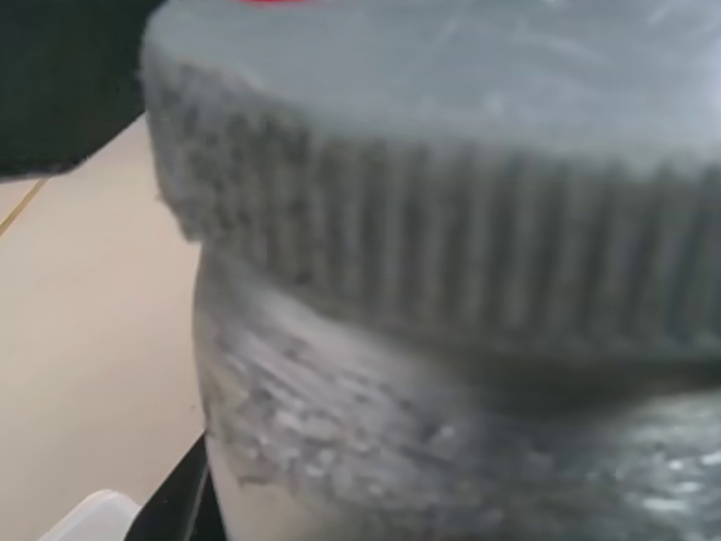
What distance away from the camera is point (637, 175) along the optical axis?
0.152 ft

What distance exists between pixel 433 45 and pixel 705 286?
0.092 ft

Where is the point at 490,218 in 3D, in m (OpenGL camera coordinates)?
(0.009, 0.003, -0.049)

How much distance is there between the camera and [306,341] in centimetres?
5.8

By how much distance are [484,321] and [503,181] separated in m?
0.010

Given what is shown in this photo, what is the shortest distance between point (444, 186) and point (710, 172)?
1.7 centimetres

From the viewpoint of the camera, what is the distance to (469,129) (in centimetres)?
4.8

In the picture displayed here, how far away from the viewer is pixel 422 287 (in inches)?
2.04

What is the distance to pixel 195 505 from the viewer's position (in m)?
0.068

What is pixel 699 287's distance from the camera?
4.9cm

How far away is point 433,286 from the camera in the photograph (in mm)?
52

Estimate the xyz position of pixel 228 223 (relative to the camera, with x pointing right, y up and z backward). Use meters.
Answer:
(-0.010, 0.004, -0.057)

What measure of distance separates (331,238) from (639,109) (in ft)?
0.076

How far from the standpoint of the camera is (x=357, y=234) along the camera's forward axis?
0.170 ft

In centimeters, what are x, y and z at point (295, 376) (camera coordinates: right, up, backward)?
(-0.5, -0.9, -5.8)

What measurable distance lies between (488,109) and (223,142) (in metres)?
0.019

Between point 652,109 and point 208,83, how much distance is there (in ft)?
0.103

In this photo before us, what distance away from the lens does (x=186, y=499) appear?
6.9 centimetres
